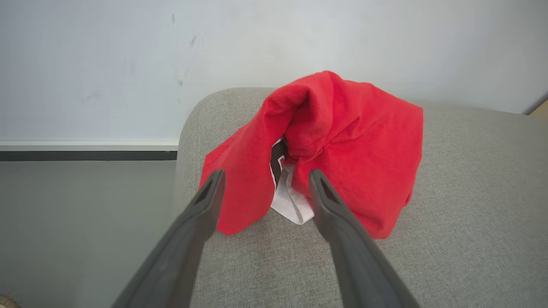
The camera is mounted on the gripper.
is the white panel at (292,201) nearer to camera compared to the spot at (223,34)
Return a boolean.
True
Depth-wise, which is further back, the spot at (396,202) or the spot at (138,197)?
spot at (138,197)
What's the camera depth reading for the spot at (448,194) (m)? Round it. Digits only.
0.23
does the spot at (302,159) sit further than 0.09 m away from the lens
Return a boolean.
True
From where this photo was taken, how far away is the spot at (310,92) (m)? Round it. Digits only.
0.12
